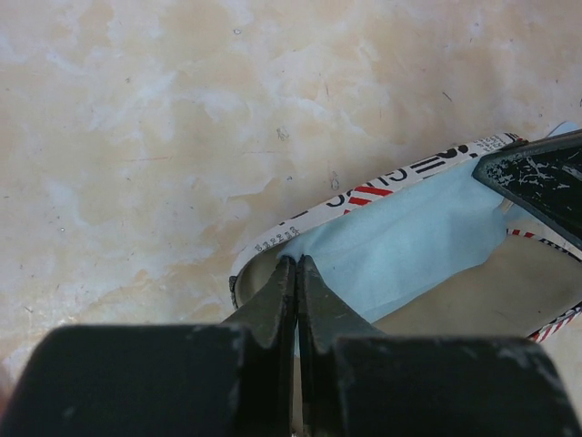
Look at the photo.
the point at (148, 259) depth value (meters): 0.171
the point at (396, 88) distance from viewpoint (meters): 0.207
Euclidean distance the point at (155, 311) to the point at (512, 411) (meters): 0.166
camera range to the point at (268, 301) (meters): 0.095
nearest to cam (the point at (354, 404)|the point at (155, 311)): point at (354, 404)
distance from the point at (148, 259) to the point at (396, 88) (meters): 0.165
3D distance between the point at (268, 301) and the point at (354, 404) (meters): 0.067
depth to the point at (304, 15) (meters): 0.202
